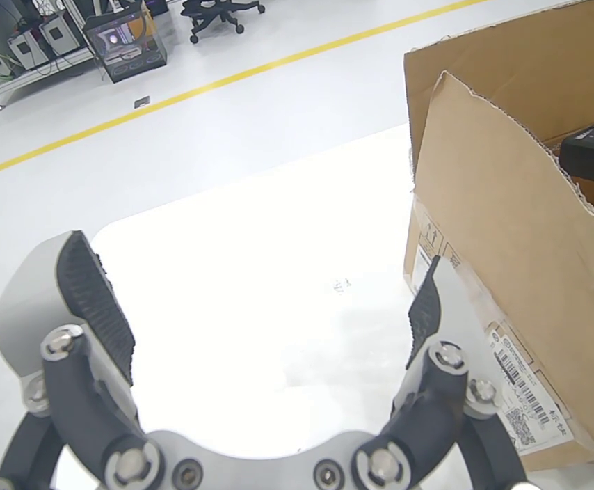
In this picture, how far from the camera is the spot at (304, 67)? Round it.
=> about 2.1 m
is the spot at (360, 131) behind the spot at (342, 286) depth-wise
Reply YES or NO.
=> YES
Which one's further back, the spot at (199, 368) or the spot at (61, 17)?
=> the spot at (61, 17)
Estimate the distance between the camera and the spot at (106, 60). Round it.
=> about 2.4 m
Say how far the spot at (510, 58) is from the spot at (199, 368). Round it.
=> about 0.5 m
